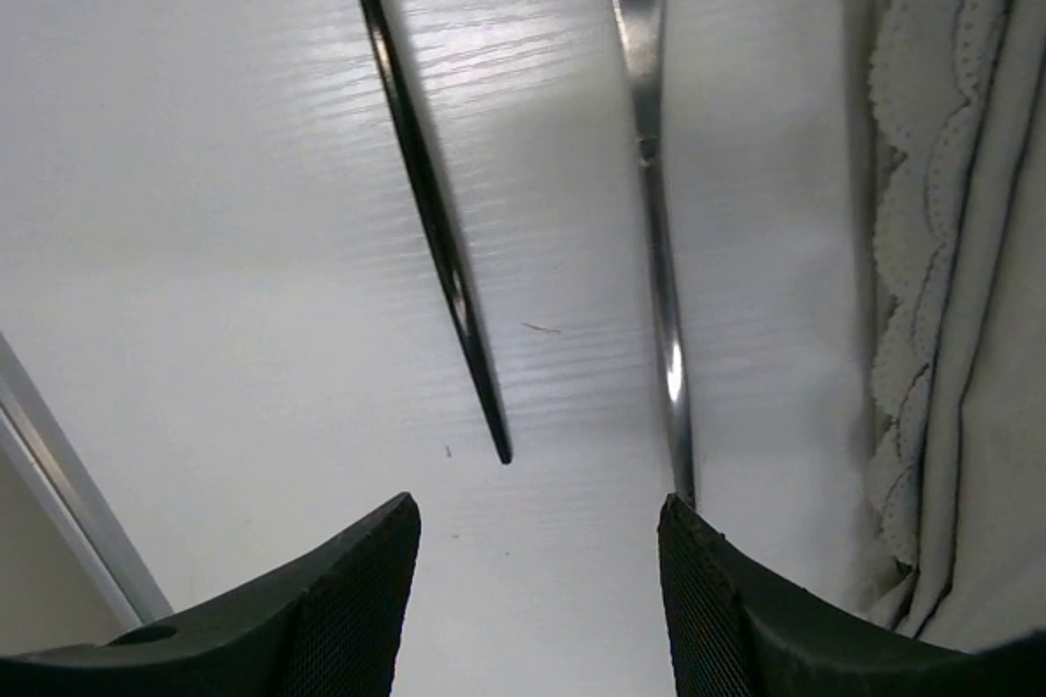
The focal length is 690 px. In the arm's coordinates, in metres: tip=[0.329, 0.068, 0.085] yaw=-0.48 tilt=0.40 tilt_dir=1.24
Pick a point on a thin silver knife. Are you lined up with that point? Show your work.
Thin silver knife: pixel (664, 297)
Spot straight below the gripper: (558, 367)
Error right in the image ≈ 0.031 m
Error up in the image ≈ 0.024 m
Image right, in the arm's axes = (cos(yaw), sin(yaw)) = (cos(-0.48), sin(-0.48)) = (0.887, -0.462)
Image up, in the arm's axes = (-sin(yaw), cos(yaw)) = (0.462, 0.887)
Move = error right × image right + error up × image up = 0.031 × (0.887, -0.462) + 0.024 × (0.462, 0.887) = (0.039, 0.007) m
Target = tip + move = (0.329, 0.068) + (0.039, 0.007) = (0.368, 0.075) m
Distance to move = √(0.039² + 0.007²) = 0.040 m
Lined up (within 0.02 m)? 0.040 ≥ 0.02, so no
